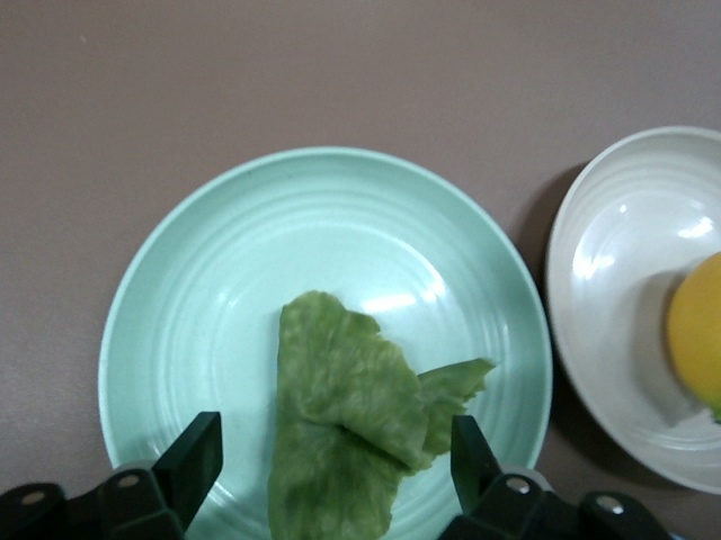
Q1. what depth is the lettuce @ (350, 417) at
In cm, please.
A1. 19.9

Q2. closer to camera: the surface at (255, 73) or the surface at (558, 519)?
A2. surface at (558, 519)

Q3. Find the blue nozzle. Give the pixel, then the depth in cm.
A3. no blue nozzle in this image

